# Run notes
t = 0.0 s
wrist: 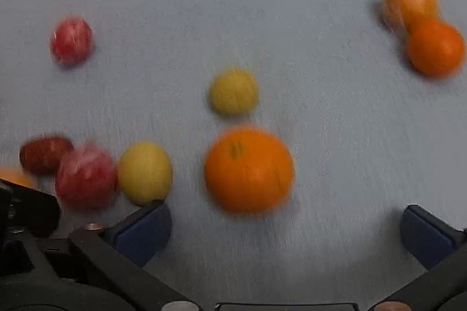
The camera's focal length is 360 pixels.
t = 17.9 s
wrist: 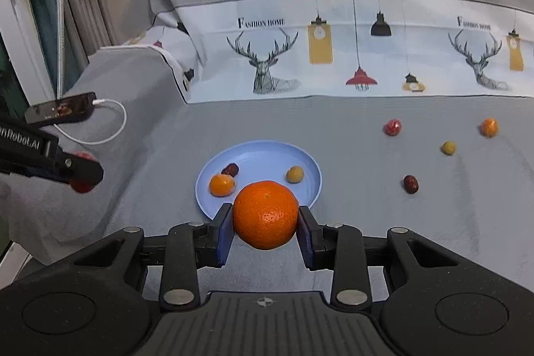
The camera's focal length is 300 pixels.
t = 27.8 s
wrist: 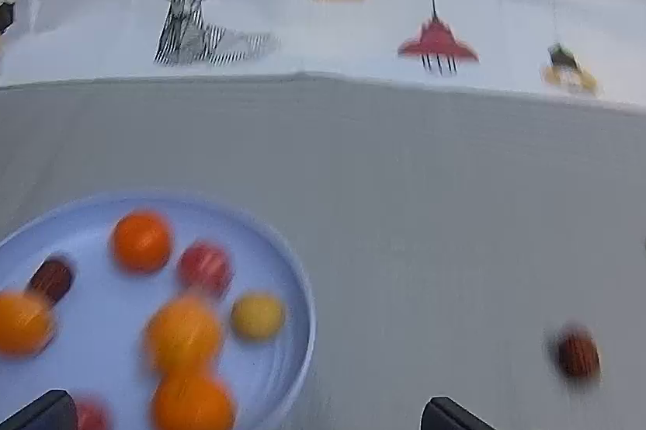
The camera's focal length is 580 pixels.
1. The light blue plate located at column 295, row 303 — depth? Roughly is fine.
It's 12 inches away.
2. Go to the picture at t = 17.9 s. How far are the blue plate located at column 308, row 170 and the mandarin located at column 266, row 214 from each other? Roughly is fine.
They're about 14 inches apart.
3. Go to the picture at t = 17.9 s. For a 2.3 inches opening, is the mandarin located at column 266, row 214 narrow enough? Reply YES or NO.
YES
